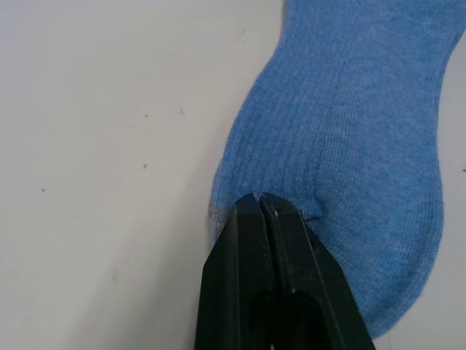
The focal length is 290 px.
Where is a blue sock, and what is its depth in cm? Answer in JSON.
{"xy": [333, 133], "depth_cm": 10.7}
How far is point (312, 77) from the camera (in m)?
0.12
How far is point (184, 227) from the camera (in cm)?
11.0
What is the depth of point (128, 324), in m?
0.10
